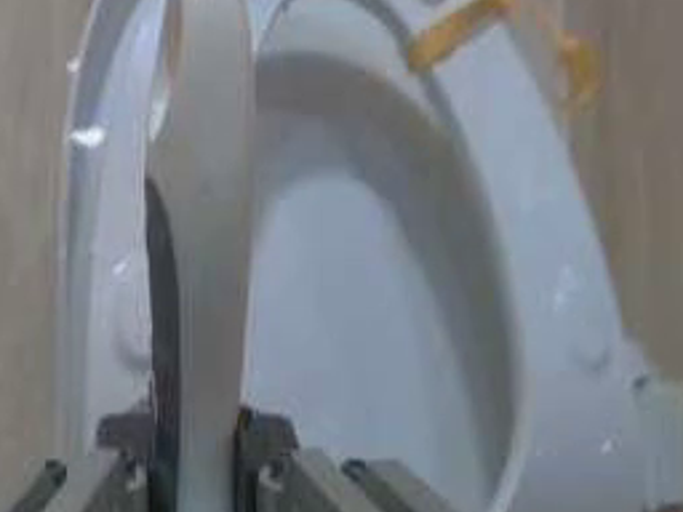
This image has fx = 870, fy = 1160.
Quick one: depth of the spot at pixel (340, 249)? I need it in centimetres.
The depth is 64.9 centimetres.
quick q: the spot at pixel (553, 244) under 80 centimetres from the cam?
Yes
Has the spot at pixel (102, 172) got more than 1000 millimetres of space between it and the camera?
No
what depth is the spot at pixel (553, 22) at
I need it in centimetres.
Around 112.3 centimetres.
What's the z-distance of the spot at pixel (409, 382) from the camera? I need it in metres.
The spot at pixel (409, 382) sits about 0.655 metres away.
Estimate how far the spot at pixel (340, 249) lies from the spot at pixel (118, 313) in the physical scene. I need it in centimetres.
It's about 22.5 centimetres.
